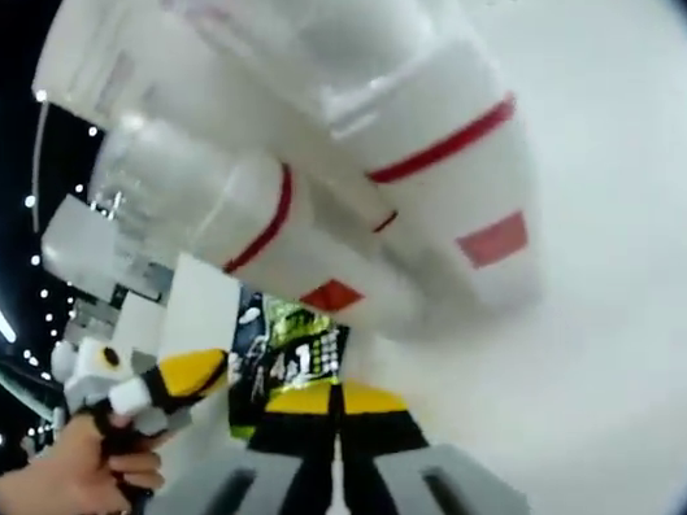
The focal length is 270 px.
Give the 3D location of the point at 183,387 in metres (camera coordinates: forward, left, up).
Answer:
(0.155, 0.115, -0.093)

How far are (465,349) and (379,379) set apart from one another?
0.138 feet

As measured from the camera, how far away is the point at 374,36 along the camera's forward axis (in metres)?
0.036

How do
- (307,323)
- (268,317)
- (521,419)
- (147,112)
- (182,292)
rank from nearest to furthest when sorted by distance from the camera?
(147,112)
(521,419)
(307,323)
(268,317)
(182,292)

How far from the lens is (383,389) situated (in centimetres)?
11.2

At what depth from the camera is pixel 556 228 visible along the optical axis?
88 millimetres

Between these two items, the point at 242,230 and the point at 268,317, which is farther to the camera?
the point at 268,317

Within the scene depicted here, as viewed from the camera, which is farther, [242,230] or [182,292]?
[182,292]

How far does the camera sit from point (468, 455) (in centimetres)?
7.4

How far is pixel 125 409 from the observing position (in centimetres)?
12.7

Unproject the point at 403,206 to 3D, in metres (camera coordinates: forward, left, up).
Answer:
(0.047, -0.010, 0.009)

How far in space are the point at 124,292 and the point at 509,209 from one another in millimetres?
4769

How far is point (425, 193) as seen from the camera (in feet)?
0.136

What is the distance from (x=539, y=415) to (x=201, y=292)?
36.3cm

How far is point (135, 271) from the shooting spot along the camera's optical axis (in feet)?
10.586

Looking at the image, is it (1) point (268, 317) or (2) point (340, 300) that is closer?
(2) point (340, 300)

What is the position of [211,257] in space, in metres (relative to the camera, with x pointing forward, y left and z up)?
(0.061, 0.032, 0.000)

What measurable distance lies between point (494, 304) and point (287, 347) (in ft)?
0.384

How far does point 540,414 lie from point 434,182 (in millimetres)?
91

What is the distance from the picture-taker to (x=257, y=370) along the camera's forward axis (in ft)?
0.533

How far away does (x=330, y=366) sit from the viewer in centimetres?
13.2

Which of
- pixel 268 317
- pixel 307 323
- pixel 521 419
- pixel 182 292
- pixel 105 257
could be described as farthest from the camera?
pixel 105 257

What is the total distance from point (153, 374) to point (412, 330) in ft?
0.618
